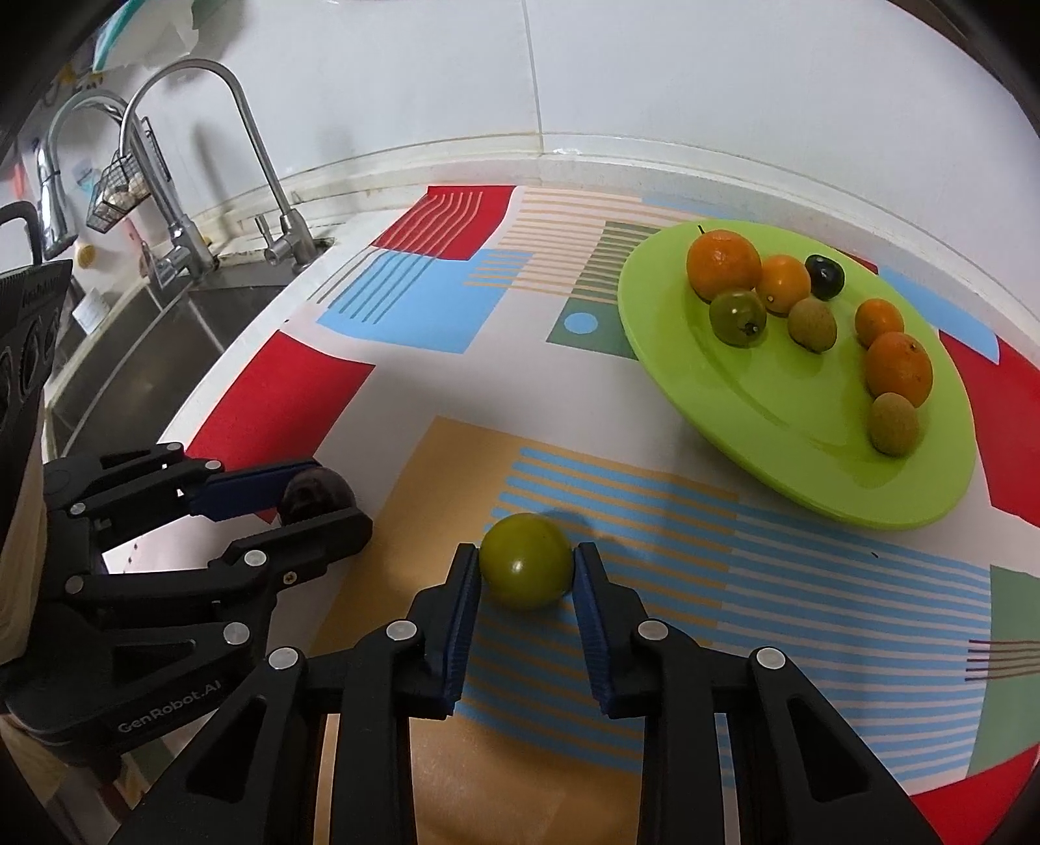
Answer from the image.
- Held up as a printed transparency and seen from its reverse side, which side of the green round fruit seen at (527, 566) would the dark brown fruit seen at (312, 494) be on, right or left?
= right
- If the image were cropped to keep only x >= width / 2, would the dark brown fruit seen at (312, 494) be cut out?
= yes
